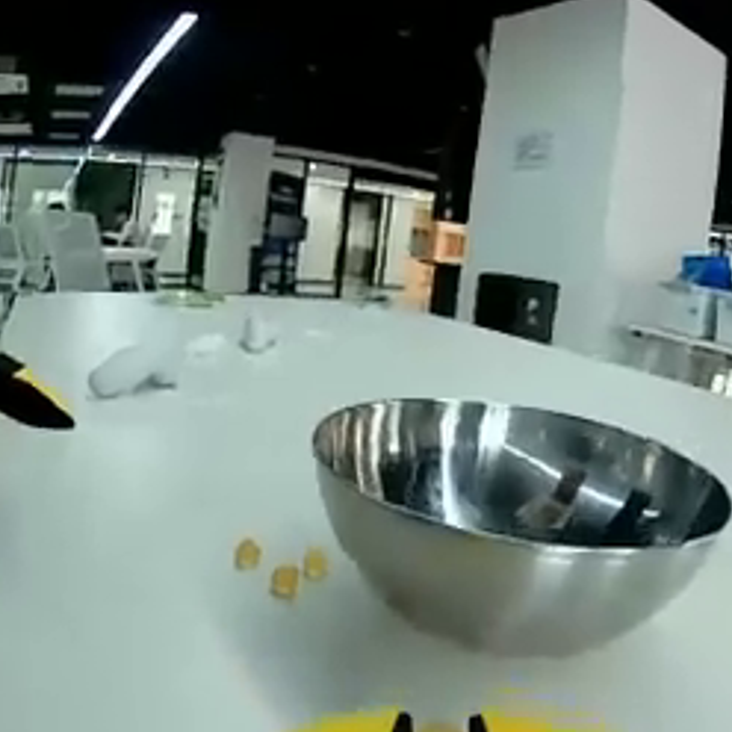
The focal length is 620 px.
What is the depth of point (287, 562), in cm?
34.6
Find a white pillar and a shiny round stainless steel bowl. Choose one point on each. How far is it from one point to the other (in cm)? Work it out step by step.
White pillar: pixel (603, 113), depth ≈ 285.4 cm
Shiny round stainless steel bowl: pixel (464, 550), depth ≈ 20.8 cm
Difference in the image plane ≈ 178.6 cm
Depth difference = 285.4 − 20.8 = 264.6 cm
Straight-line distance = √(difference in the image plane² + depth difference²) = √(178.6² + 264.6²) = 319.2 cm
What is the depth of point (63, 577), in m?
0.282
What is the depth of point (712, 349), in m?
2.583
